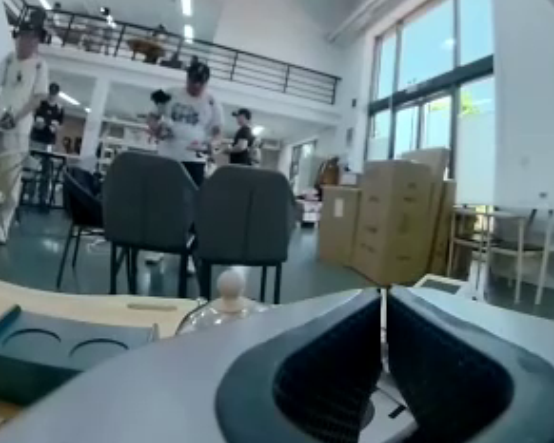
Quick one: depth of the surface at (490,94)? 9 feet.
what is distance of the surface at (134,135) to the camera 20 feet.
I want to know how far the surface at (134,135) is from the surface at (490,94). 22 feet.
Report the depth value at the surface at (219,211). 4 feet.
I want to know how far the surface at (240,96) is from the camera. 18 feet.
